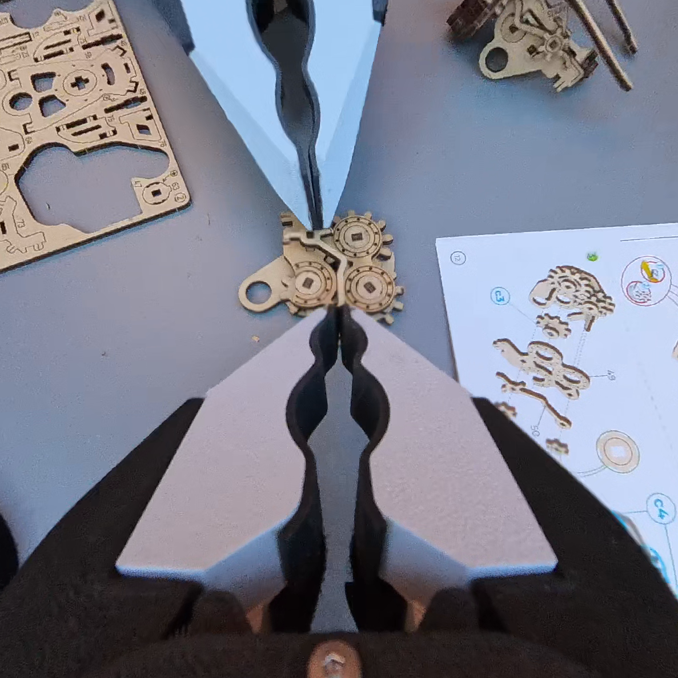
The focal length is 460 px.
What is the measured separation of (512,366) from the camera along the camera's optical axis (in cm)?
17.7

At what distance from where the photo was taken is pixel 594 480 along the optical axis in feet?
0.527

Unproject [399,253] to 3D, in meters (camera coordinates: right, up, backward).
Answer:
(0.026, 0.035, -0.194)

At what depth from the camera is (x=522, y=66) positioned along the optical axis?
8.33 inches

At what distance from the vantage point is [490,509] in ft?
0.235

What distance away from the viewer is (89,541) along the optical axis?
0.068 m

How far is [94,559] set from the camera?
0.065m

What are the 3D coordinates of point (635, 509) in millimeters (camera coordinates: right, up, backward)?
(103, -59, -157)

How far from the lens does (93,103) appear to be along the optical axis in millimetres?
213

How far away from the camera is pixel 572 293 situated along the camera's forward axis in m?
0.188

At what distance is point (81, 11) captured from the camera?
0.756 feet

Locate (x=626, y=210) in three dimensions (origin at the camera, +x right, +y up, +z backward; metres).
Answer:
(0.125, 0.055, -0.201)
